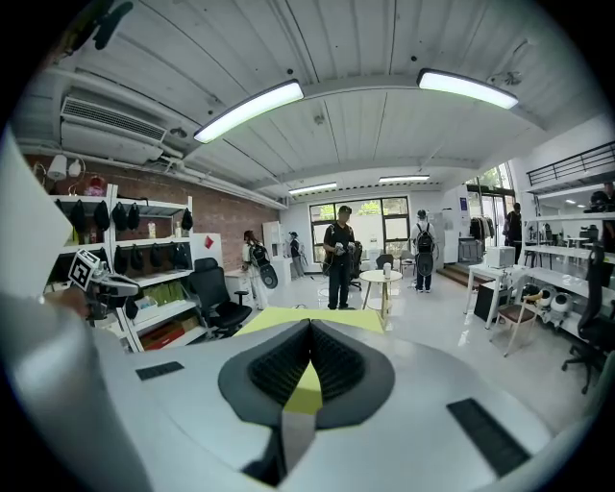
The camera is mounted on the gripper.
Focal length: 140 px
What is the distance between the spot at pixel <343, 167> and the small round pale side table @ <381, 278>, measured point to point, in meters?
3.27
From the camera, how far is the spot at pixel <386, 213>, in meters?
6.48
How distant is the spot at pixel <262, 276> from the spot at pixel <290, 181>, in meters?
3.03
How far does the small round pale side table @ <381, 278> lie from the point of view of this shot, in meters?
2.35
From where this photo was taken, how far away is the spot at pixel <299, 125>, in meters?
2.31
the depth at the spot at pixel <290, 181>, in meters?
4.46
If you measured straight from the spot at pixel <229, 230> to the spot at pixel <297, 222> with a ruler, what would you get, in meters?
3.76
